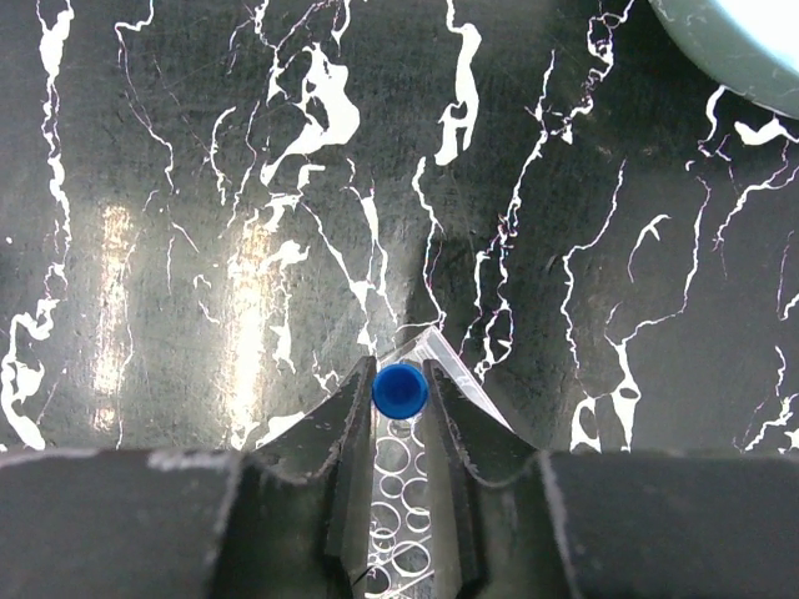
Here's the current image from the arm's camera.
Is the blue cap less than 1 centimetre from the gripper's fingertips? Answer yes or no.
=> No.
